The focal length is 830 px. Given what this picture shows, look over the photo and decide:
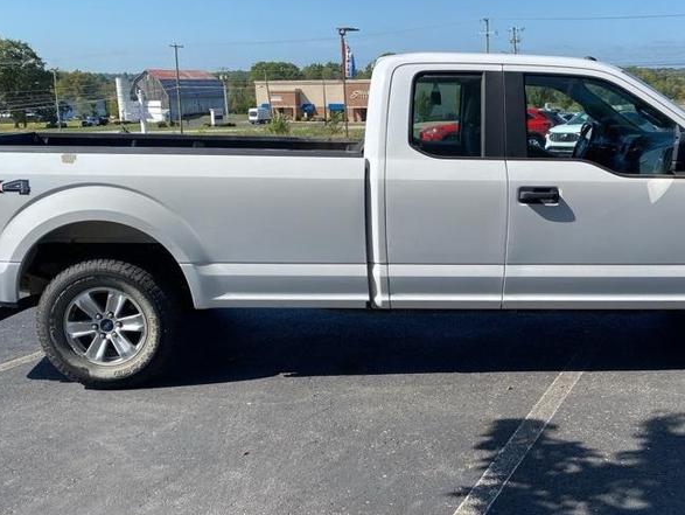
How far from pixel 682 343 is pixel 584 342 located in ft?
2.39

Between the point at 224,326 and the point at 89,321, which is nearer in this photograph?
the point at 89,321

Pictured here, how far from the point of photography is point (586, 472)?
4063mm

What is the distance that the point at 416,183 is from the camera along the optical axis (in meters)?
5.08

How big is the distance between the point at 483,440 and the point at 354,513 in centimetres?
102

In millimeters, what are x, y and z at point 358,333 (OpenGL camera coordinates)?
(134, -608, -6678)

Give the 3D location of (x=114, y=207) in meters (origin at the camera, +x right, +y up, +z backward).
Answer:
(-1.38, 0.30, -5.24)

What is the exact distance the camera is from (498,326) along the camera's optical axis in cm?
670

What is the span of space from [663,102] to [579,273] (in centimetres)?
120

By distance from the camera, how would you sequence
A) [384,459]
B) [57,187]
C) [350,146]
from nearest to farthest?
[384,459], [57,187], [350,146]

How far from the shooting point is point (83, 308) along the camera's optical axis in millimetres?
5525

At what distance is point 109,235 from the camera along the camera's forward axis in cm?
541

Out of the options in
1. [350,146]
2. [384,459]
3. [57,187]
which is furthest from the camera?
[350,146]

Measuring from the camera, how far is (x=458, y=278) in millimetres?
5226

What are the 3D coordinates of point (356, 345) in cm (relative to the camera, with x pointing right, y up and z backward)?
(11, -67, -638)

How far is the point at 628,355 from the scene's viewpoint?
5870 mm

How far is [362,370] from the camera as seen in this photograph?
228 inches

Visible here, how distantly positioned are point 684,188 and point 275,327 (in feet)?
11.3

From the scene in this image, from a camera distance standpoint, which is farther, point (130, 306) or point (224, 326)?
point (224, 326)

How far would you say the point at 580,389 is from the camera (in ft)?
17.1

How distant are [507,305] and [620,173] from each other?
3.58 ft

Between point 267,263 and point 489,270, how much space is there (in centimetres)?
140
